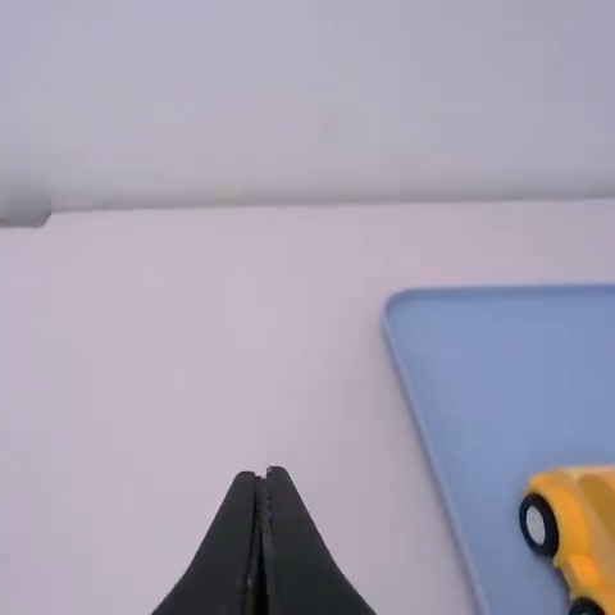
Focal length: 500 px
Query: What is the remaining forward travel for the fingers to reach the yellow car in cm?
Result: 8.8 centimetres
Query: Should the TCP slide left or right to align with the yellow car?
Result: right
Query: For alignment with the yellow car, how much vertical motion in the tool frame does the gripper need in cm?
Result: down: 10.3 centimetres
